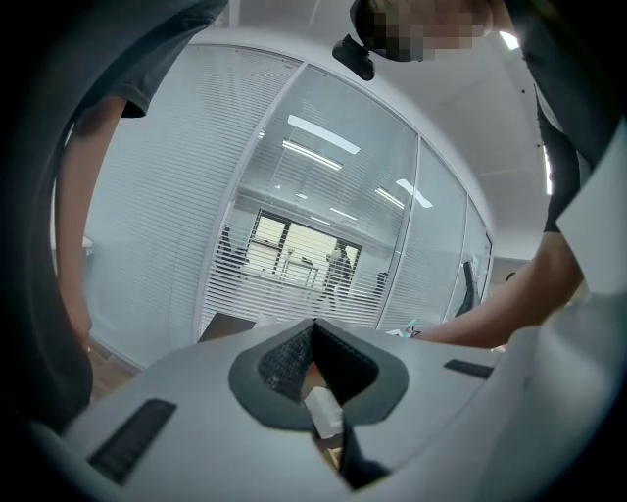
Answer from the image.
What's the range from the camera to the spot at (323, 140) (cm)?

70 cm

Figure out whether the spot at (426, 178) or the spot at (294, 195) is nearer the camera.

The spot at (294, 195)

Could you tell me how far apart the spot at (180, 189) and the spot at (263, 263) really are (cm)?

53 cm

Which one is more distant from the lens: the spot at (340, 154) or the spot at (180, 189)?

The spot at (340, 154)

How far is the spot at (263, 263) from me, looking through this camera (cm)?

67 cm

